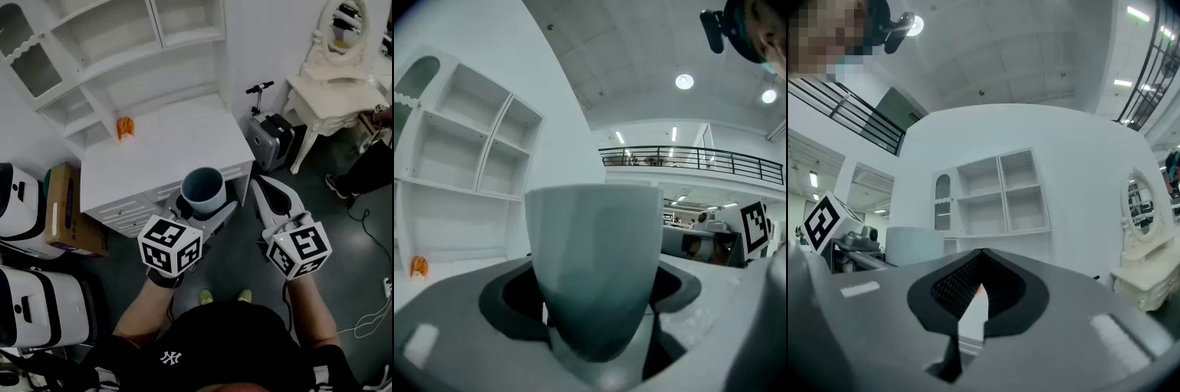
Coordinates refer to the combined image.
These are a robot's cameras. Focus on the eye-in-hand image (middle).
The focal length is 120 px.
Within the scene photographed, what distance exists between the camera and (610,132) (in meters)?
4.30

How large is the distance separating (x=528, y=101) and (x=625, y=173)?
2889 millimetres

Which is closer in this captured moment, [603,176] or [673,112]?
[603,176]

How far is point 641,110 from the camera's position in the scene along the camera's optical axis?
10.384ft

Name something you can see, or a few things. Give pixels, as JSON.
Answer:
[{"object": "cup", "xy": [595, 259]}]

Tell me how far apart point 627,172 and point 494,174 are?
306.8 cm

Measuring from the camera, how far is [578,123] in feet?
4.66

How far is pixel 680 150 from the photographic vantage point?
126.29 inches

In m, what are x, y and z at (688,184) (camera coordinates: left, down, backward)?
(-2.564, -0.313, -2.459)

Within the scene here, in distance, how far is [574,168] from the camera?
4.834 ft

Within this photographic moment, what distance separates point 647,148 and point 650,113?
1.20 metres

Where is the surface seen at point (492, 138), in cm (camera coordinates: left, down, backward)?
(52.8, -31.3, -47.7)

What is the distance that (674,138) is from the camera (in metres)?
3.80

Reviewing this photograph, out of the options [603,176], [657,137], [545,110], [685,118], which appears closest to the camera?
[545,110]

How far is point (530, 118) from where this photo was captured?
0.71m

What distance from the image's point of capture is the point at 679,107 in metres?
2.57

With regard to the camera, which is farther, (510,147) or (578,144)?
(578,144)

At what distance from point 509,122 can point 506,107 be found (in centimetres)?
25.5
